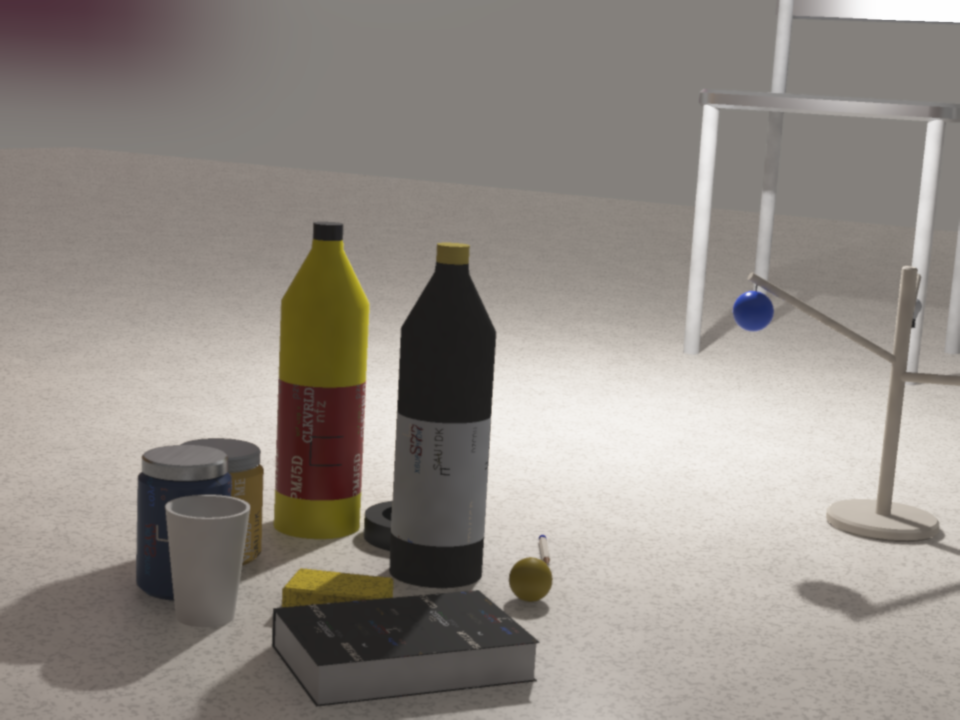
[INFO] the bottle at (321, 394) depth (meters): 1.48
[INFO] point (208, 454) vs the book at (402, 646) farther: point (208, 454)
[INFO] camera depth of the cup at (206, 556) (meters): 1.24
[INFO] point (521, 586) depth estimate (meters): 1.34
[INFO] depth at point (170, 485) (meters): 1.29
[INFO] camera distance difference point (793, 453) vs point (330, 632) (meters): 0.81
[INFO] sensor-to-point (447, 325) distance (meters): 1.34
